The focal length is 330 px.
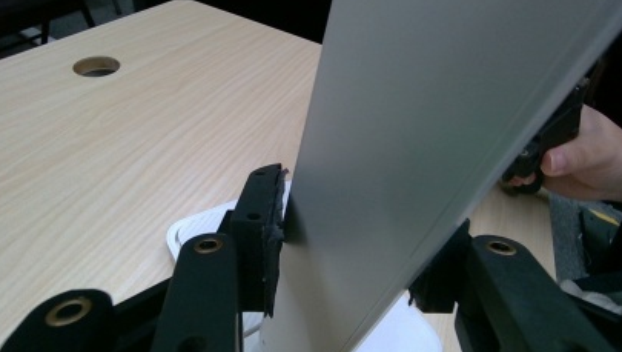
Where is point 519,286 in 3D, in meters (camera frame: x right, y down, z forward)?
(0.038, 0.020, 0.061)

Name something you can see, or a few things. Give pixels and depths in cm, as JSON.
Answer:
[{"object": "upright stem", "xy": [410, 131], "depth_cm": 6.1}]

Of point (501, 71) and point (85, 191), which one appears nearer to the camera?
point (501, 71)

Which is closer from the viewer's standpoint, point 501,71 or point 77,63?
point 501,71

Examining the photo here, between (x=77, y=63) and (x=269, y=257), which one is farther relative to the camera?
(x=77, y=63)

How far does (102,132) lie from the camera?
1.033 ft

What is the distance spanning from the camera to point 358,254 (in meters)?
0.080

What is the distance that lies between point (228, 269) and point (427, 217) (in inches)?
1.54

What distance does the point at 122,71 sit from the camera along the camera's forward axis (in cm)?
39.1

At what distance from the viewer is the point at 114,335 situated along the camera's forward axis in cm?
6.0

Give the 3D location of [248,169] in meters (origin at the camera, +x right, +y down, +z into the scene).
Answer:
(-0.058, -0.006, 0.308)

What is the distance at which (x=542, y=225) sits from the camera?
0.313m

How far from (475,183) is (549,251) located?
308 mm

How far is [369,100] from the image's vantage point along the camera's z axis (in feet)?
0.227

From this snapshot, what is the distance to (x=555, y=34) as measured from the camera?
4.0 centimetres

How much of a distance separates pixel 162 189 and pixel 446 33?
0.271 metres

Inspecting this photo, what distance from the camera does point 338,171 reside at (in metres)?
0.082

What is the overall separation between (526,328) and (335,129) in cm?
5.3
